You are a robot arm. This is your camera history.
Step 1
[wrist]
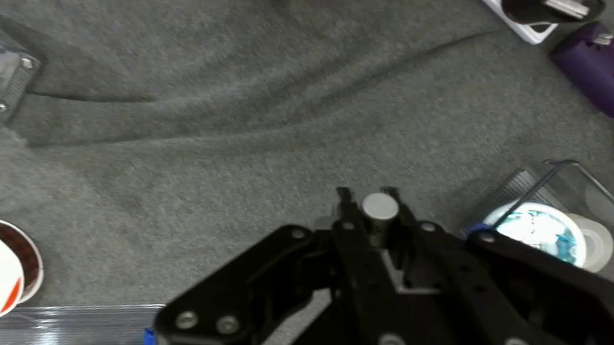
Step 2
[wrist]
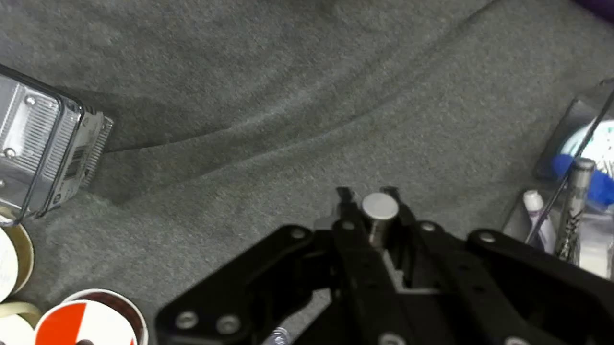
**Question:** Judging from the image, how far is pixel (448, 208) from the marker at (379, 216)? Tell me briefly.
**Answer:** Straight line: 25.7 cm.

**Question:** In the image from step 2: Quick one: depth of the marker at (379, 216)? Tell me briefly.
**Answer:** It's 14.0 cm away.

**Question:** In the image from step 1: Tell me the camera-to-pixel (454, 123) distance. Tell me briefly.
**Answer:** Somewhere near 32.6 cm.

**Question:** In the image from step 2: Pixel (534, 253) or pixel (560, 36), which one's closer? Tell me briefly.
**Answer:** Pixel (534, 253).

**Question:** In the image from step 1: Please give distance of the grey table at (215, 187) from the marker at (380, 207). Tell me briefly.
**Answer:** It comes to 23.9 cm.

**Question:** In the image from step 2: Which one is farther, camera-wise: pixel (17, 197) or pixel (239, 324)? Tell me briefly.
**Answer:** The farther one is pixel (17, 197).

